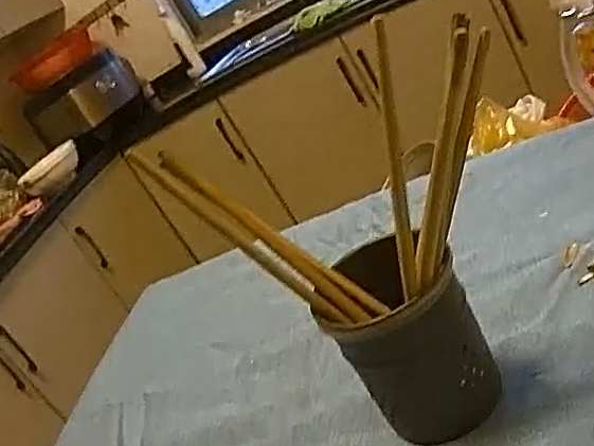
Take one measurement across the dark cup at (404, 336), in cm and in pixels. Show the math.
Real size ≈ 12.3 cm
Opposite edges: (364, 244), (450, 439)
Apparent size = sqrt((450 - 364)^2 + (439 - 244)^2) = 213 px
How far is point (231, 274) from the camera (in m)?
0.689
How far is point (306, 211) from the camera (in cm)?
178.4
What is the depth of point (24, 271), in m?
1.304
